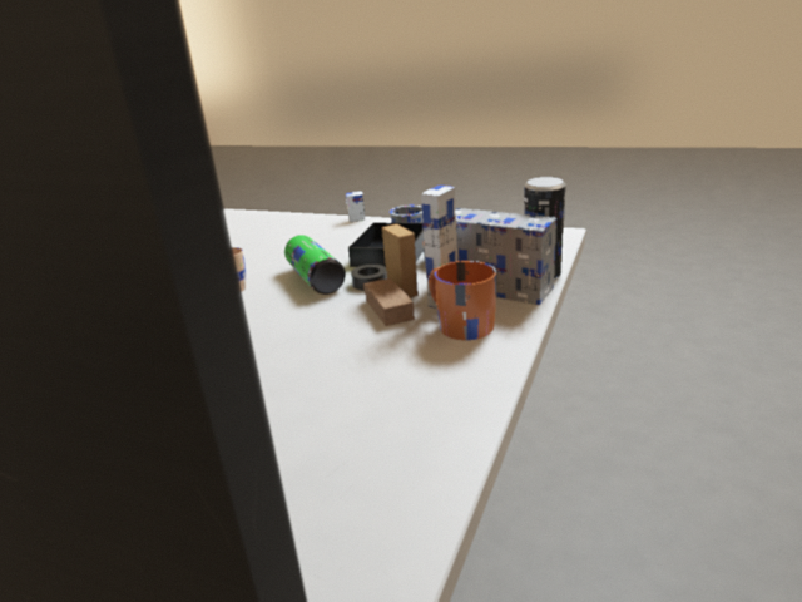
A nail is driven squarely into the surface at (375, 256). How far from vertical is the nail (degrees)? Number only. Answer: 90
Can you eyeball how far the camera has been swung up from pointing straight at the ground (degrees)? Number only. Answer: 65
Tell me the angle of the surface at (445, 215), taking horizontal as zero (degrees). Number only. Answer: 90
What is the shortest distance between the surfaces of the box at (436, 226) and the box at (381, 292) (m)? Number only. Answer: 0.029
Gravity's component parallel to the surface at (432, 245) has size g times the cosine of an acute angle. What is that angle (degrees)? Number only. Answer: 0
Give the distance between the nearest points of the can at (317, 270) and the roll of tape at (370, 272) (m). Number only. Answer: 0.010
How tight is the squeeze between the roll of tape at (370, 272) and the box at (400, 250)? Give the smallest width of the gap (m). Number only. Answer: 0.008
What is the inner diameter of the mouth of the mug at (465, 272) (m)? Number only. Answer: 0.067
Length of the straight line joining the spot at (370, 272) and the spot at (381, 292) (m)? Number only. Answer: 0.109
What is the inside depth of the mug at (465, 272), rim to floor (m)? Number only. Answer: 0.068
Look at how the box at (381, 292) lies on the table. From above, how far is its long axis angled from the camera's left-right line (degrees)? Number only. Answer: 70
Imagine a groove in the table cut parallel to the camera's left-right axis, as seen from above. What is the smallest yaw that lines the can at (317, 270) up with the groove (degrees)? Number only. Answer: 64
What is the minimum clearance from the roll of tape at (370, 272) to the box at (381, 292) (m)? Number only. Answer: 0.026
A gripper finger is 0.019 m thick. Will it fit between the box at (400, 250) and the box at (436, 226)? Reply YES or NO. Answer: YES
